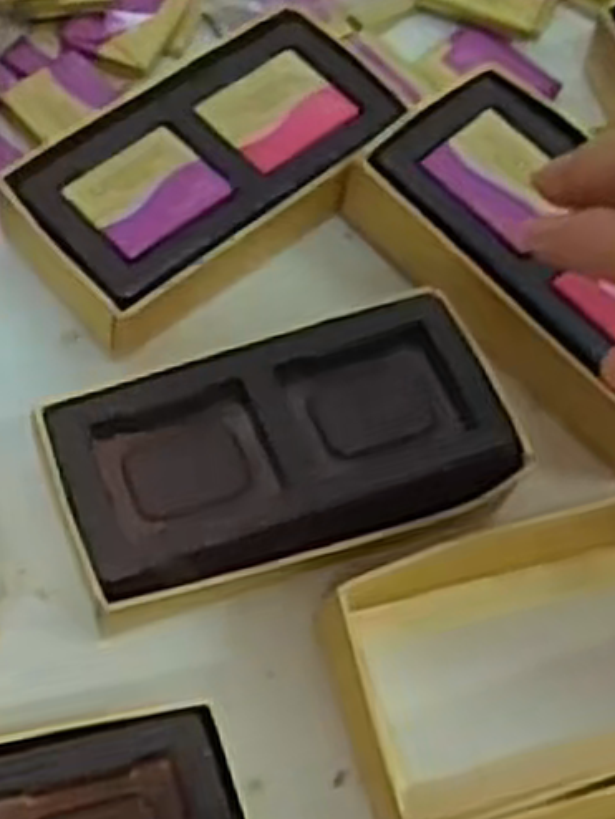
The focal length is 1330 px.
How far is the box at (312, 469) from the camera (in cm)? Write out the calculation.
Endpoints: (67, 530), (501, 399)
True size ~ 11.6 cm
Apparent size = sqrt((501 - 67)**2 + (530 - 399)**2) = 453 px
Depth = focal length * true size / apparent size = 1330 * 11.6 / 453 = 34.1 cm
